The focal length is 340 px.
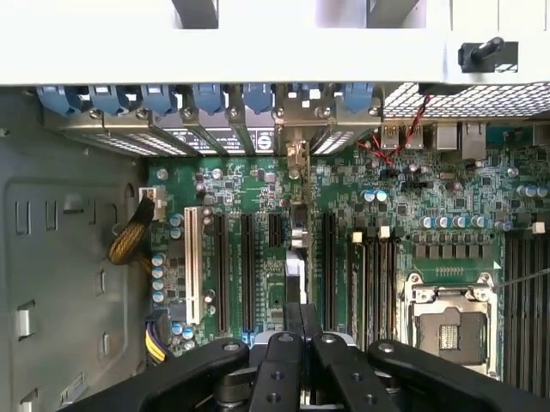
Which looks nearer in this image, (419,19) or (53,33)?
(53,33)

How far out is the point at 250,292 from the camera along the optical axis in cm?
25.8

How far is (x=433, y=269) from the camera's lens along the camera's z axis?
0.26m

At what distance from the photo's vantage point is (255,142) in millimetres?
202

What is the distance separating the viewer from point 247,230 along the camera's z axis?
255 mm

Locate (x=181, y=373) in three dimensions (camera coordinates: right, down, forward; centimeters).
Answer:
(-2.5, 4.5, 9.1)

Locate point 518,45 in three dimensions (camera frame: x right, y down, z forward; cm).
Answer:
(7.8, -5.3, 10.8)

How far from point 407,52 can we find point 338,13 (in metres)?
0.20

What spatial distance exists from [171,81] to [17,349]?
123 millimetres

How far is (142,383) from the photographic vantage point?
8.7cm

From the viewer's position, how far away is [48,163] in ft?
0.50

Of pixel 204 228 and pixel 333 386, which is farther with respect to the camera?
pixel 204 228

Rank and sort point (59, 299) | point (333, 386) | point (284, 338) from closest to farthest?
1. point (333, 386)
2. point (284, 338)
3. point (59, 299)

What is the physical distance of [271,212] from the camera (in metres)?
0.26

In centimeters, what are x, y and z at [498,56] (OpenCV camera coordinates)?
(7.2, -4.9, 10.8)

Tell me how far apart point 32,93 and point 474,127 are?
254mm

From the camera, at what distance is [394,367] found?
0.10 m

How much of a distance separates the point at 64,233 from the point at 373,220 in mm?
202

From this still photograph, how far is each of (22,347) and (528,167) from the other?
13.26 inches

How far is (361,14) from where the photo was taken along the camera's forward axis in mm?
270

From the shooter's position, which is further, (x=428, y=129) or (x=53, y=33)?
(x=428, y=129)

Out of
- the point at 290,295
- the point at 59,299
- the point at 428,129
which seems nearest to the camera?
the point at 59,299
